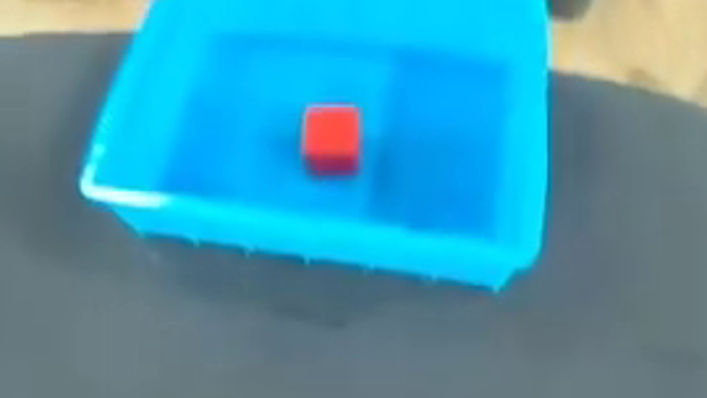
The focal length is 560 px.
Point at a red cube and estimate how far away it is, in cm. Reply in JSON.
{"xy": [333, 129], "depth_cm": 29.4}
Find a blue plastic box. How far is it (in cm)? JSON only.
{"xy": [252, 40], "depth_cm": 34.8}
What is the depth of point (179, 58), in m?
0.320
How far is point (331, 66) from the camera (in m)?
0.342
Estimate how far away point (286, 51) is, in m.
0.346
